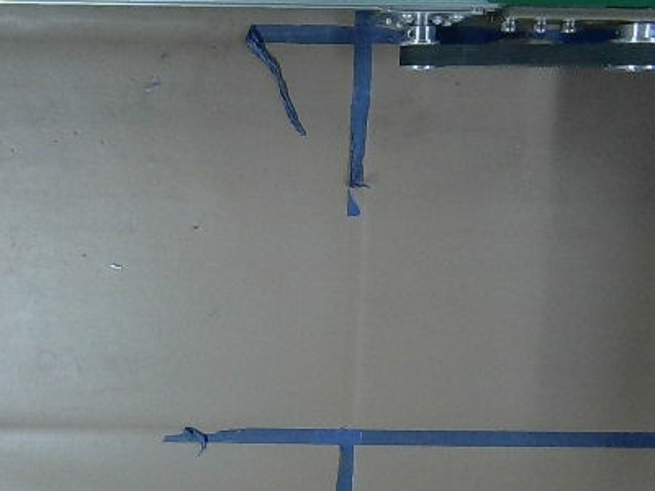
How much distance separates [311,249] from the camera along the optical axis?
0.450 metres

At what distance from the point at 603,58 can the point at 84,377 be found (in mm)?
337

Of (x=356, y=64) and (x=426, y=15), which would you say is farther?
(x=356, y=64)

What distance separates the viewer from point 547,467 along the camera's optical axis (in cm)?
48.5

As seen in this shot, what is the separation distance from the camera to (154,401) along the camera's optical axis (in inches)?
18.19

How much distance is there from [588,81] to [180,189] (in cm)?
24.0

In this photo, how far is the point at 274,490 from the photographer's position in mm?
477

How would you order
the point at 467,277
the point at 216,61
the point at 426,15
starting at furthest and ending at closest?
the point at 467,277, the point at 216,61, the point at 426,15

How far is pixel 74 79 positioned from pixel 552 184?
0.280 metres

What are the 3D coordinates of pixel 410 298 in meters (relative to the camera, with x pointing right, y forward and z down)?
(0.049, 0.459, 0.032)

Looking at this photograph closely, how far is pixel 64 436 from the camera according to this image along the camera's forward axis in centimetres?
46.3

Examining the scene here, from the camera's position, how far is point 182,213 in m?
0.441

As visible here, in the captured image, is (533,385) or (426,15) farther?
(533,385)

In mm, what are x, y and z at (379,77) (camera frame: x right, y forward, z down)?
(29, 434, -95)

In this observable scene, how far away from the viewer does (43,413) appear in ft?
1.506

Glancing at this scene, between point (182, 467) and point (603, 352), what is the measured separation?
0.269 meters

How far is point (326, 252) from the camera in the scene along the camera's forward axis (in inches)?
17.76

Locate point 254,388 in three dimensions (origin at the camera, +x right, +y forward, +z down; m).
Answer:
(-0.045, 0.464, 0.088)

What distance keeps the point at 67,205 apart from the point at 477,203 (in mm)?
239

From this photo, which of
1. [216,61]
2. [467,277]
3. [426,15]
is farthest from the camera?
[467,277]

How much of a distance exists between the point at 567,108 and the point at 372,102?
4.39 inches

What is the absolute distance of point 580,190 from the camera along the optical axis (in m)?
0.454

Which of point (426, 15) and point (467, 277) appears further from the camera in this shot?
point (467, 277)
